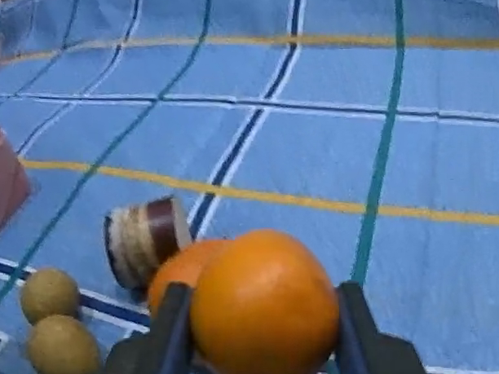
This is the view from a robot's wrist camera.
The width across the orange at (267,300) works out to 3cm.
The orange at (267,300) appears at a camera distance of 10cm.
